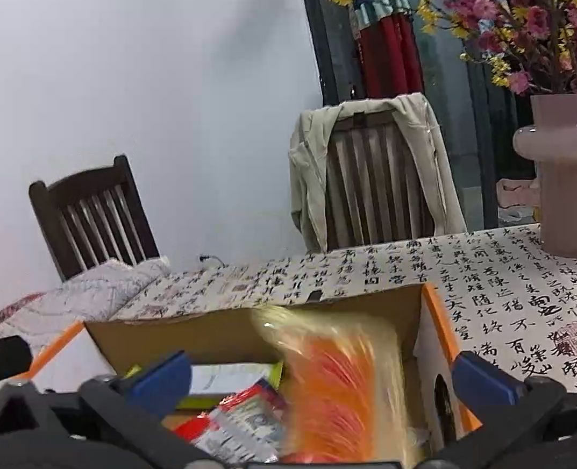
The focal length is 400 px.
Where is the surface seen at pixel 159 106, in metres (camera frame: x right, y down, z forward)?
(-0.523, -0.516, 1.495)

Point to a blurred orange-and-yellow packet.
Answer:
(349, 383)

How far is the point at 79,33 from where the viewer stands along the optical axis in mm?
1020

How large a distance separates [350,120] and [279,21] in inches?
33.09

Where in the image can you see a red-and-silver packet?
[242, 426]

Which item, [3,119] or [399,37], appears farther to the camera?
[399,37]

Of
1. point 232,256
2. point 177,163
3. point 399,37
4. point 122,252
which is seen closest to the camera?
point 122,252

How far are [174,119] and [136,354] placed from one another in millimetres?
1423

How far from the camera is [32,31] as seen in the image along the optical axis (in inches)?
32.45

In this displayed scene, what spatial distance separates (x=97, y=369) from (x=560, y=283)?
49.3 centimetres

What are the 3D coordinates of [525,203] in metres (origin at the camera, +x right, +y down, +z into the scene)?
(1.851, -0.270, 2.752)

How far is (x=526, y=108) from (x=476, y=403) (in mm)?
3370

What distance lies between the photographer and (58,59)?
937 mm

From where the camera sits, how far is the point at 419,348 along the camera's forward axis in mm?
286

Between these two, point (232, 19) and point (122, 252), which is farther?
point (232, 19)

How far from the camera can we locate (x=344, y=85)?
1.856 m

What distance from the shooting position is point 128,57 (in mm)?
1284

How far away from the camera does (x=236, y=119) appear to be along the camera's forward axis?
1834 millimetres

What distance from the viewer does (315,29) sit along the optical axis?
5.838 ft
